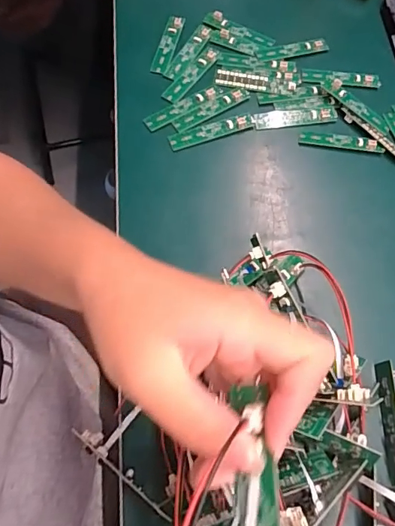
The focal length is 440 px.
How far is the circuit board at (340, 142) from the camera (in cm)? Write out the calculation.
Opposite edges: (298, 138), (382, 148)
Physical size ≈ 8.4 cm
Size in pixels = √((382 - 298)² + (148 - 138)²) = 85 px
Depth = focal length · physical size / size in pixels = 440 · 8.4 / 85 = 43.5 cm
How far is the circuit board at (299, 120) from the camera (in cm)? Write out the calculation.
Opposite edges: (252, 122), (337, 113)
Physical size ≈ 8.6 cm
Size in pixels = √((337 - 252)² + (122 - 113)²) = 85 px
Depth = focal length · physical size / size in pixels = 440 · 8.6 / 85 = 44.5 cm
